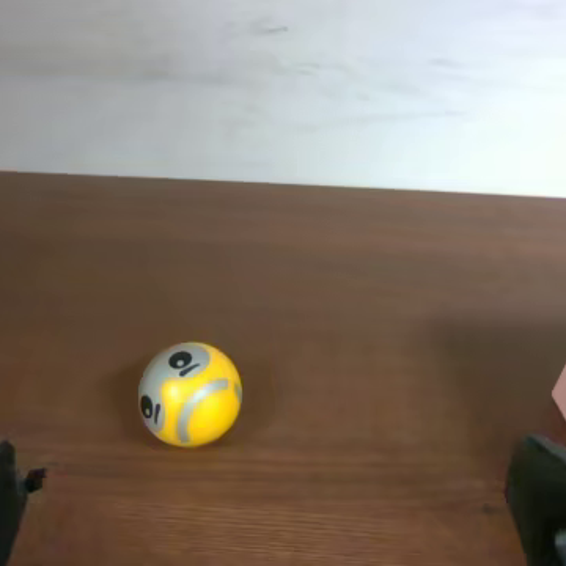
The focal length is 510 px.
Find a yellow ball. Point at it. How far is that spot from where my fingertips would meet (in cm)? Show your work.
Where the fingertips would meet: at (266, 465), depth ≈ 9.5 cm
Yellow ball: at (191, 384), depth ≈ 27.4 cm
Ahead = object depth - fingertip depth = 27.4 - 9.5 = 17.9 cm
Right of the fingertips ≈ -4.2 cm
Down from the fingertips ≈ 2.0 cm
Total distance = √(ahead² + right² + down²) = √(17.9² + (-4.2)² + 2.0²) = 18.5 cm
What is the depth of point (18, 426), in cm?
30.7
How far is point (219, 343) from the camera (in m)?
0.375
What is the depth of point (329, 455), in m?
0.297
